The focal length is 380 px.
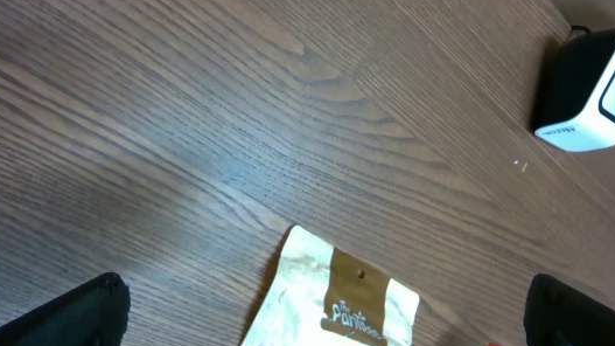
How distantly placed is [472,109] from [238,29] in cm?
24.5

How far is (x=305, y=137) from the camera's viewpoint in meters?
0.296

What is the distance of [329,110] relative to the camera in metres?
0.306

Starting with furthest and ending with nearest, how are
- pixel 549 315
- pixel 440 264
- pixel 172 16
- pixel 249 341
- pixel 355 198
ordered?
1. pixel 440 264
2. pixel 355 198
3. pixel 249 341
4. pixel 172 16
5. pixel 549 315

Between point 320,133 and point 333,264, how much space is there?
0.105 m

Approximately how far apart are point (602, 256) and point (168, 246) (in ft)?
1.833

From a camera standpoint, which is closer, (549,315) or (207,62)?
(549,315)

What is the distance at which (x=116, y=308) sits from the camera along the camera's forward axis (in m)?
0.089

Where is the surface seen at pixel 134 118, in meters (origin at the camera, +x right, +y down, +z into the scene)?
(-0.110, -0.035, 0.244)

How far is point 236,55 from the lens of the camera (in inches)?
10.63

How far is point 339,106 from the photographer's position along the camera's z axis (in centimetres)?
30.9

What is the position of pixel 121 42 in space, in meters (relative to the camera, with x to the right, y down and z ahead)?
(-0.116, -0.082, 0.239)

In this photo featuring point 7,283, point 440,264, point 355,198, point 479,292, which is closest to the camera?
point 7,283

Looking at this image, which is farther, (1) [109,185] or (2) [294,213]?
(2) [294,213]

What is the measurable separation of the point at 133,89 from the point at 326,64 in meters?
0.143

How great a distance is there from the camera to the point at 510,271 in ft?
1.360

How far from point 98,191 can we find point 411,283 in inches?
10.55

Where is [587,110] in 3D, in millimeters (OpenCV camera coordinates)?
(281, -63, 364)

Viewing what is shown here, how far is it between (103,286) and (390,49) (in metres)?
0.301

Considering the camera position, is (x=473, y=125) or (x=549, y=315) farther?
(x=473, y=125)

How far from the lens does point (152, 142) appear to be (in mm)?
249

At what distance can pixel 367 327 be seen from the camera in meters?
0.319

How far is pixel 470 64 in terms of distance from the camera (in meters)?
0.374
